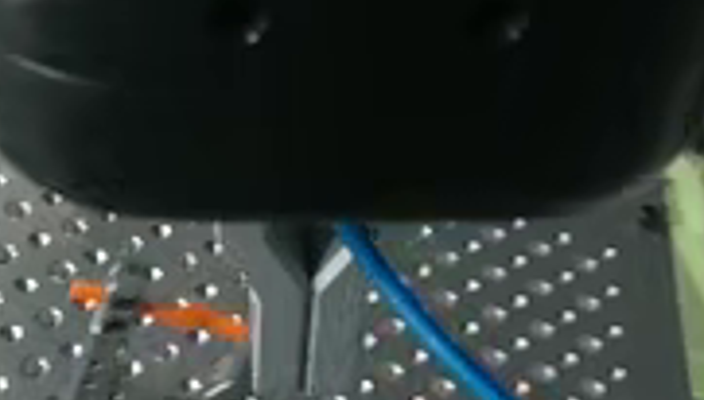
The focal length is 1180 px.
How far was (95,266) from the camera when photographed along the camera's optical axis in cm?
39.4

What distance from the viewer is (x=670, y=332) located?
482mm

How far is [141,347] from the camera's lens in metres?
0.381

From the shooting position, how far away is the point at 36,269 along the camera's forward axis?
384 millimetres

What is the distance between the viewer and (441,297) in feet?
1.469

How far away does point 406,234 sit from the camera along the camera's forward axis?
0.459 m

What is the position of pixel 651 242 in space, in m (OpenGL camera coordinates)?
(0.124, -0.019, -0.511)

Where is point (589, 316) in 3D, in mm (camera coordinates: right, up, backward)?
(91, -46, -469)

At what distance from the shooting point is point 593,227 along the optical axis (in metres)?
0.503

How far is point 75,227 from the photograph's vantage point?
404 mm

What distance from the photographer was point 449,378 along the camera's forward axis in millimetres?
423
